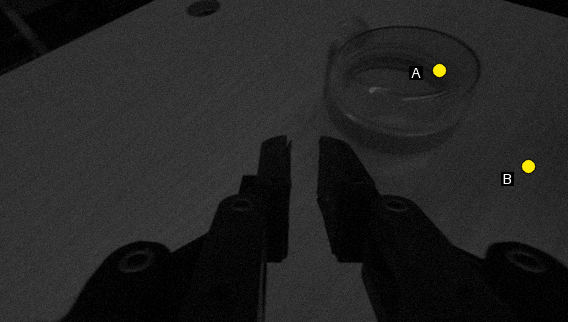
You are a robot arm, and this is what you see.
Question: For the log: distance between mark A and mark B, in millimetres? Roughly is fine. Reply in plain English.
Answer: My estimate is 138 millimetres.

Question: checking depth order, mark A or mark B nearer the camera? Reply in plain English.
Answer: Mark A is closer to the camera.

